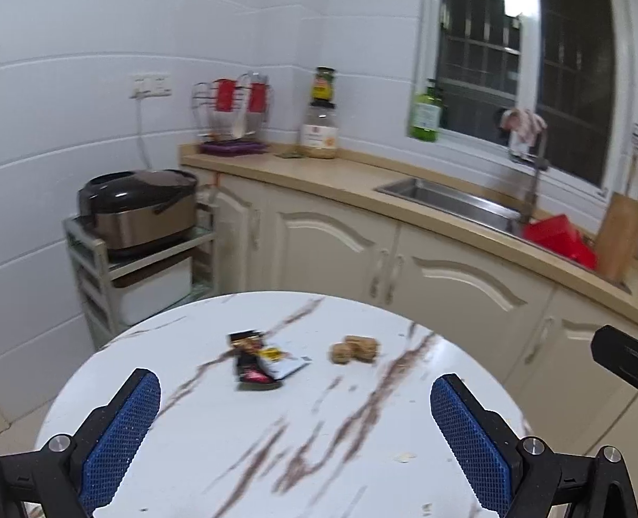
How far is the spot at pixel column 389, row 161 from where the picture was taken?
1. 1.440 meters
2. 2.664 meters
1. 1.440 meters
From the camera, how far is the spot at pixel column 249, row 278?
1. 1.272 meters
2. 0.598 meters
1. 1.272 meters
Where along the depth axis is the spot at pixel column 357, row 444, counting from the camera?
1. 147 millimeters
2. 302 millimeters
2. 302 millimeters
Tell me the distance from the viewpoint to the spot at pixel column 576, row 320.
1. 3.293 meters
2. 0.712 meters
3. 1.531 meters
2. 0.712 meters
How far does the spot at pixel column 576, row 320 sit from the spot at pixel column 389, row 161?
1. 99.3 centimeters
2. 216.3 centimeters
1. 99.3 centimeters
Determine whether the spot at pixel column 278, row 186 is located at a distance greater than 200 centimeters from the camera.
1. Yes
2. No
2. No
